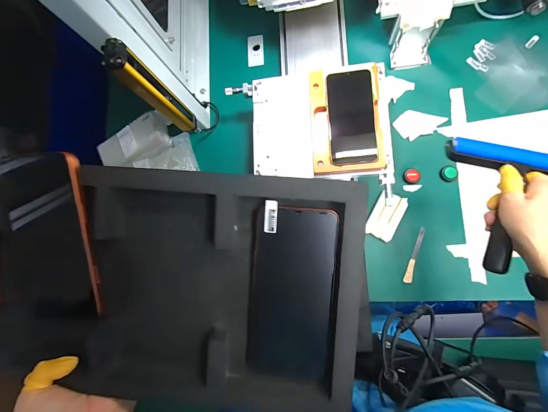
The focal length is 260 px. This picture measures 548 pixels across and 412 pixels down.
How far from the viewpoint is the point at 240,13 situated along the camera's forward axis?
2.038 ft

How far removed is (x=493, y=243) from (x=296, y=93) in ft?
1.247

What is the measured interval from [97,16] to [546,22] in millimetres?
762

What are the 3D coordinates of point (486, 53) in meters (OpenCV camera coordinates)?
(0.429, -0.308, 0.533)

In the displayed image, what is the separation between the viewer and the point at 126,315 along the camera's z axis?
26.0 centimetres

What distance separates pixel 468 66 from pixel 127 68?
0.622m

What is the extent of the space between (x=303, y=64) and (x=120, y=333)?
0.519m

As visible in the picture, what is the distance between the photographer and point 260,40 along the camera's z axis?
619 mm

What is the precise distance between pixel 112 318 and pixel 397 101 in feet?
1.999

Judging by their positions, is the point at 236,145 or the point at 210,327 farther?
the point at 236,145

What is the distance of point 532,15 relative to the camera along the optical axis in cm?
49.1

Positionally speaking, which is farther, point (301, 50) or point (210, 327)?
point (301, 50)

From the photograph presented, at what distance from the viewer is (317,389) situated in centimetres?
24.8

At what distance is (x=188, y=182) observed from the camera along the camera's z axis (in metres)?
0.242

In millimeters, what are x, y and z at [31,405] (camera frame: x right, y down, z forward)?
(-214, 175, 233)

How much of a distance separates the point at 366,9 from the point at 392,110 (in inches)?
8.56

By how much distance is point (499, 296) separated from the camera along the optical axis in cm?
47.4

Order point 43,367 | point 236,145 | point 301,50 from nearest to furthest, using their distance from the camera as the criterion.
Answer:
point 43,367 < point 301,50 < point 236,145

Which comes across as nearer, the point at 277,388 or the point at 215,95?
the point at 277,388

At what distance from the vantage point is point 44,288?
0.284 meters

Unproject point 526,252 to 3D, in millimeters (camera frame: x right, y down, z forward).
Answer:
(298, 55, 312)

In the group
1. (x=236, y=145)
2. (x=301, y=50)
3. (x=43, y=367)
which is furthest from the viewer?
(x=236, y=145)

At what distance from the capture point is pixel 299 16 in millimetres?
525
